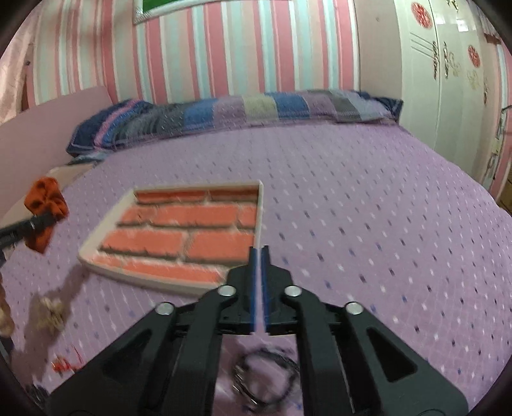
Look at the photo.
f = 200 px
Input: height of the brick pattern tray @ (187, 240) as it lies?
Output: 32 mm.
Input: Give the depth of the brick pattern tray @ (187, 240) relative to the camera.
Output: 319 mm.
